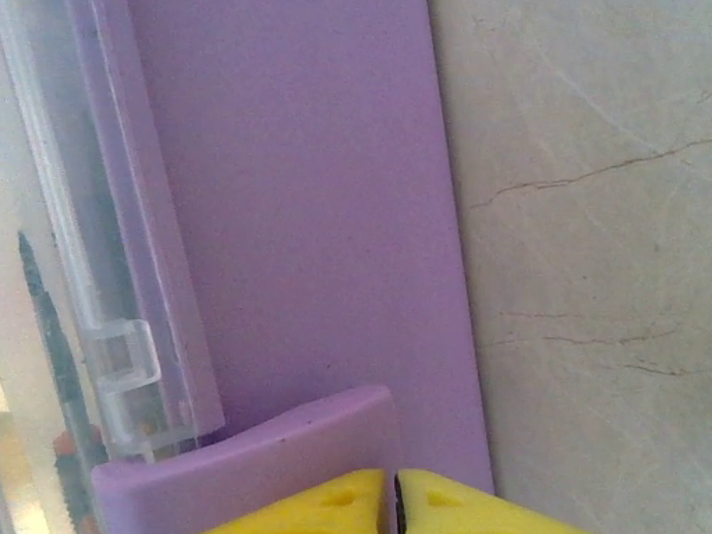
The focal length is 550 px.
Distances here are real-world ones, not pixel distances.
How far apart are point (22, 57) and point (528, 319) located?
9.7 centimetres

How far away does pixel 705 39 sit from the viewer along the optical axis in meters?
0.07

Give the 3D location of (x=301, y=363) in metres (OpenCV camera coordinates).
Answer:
(-0.010, 0.017, 0.099)

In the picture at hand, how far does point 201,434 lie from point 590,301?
0.235 feet

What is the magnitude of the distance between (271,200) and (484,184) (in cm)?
4.7

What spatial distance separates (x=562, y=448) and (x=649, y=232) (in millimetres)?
51

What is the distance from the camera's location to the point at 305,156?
0.10 m

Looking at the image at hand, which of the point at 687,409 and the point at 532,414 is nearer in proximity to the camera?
the point at 687,409

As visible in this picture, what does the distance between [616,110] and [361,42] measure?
50 millimetres

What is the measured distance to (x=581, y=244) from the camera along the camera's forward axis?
0.10 meters

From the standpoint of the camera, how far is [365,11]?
0.358ft

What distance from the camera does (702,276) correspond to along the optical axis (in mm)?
82

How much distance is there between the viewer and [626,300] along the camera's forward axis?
9.3cm

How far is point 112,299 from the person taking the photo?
0.270 feet

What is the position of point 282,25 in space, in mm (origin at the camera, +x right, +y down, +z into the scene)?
(-13, -42, 98)

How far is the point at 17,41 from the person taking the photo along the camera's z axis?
7.6cm

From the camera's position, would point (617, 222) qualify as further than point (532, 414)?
No

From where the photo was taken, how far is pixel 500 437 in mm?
129

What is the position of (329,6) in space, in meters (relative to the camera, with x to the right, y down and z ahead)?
(-0.005, -0.049, 0.104)

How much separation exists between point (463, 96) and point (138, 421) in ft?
0.29

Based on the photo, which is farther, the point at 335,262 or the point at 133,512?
the point at 335,262
